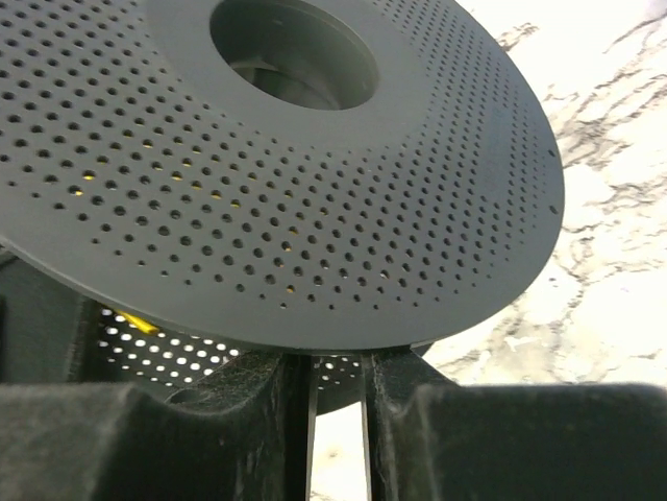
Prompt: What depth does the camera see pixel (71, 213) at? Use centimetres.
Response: 8.5

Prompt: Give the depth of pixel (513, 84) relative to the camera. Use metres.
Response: 0.172

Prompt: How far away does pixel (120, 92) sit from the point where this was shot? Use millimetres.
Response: 103

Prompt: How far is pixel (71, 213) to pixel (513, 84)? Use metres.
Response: 0.158

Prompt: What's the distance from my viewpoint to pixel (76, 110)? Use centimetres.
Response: 9.6

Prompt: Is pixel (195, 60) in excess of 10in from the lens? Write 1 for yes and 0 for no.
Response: 0

